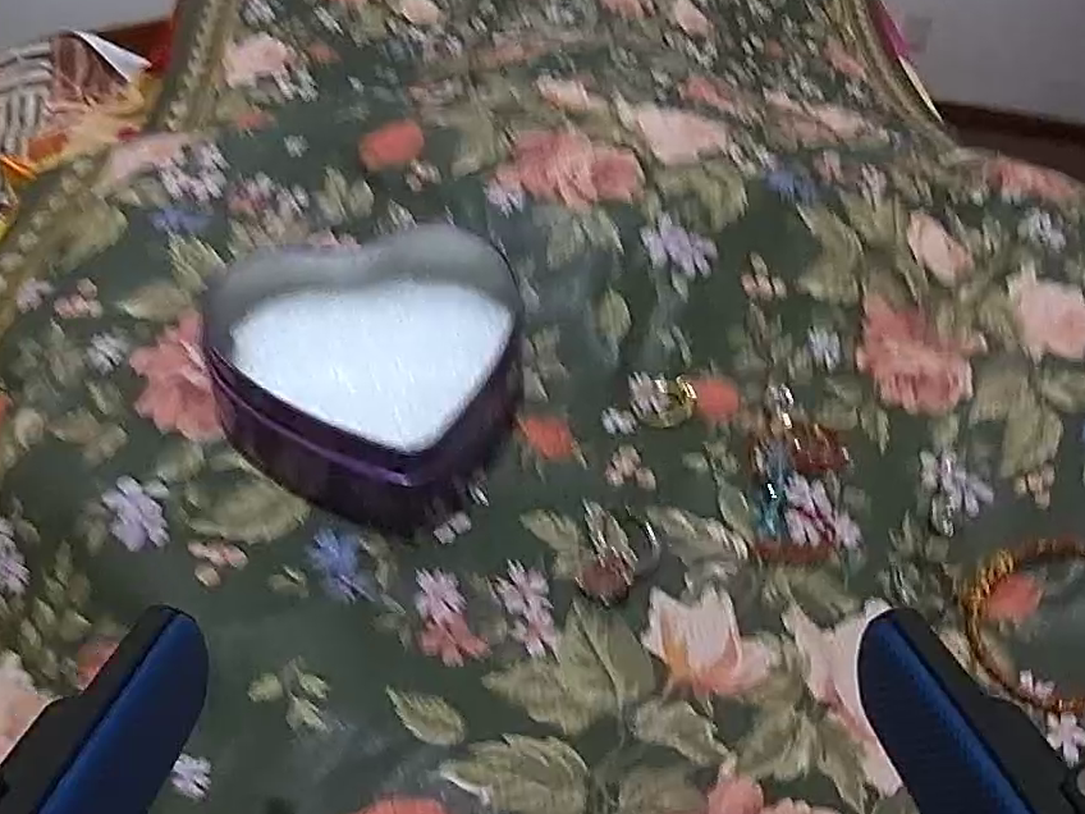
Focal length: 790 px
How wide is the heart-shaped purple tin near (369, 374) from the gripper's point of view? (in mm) 90 mm
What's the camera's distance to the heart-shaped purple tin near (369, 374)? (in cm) 22.1 cm
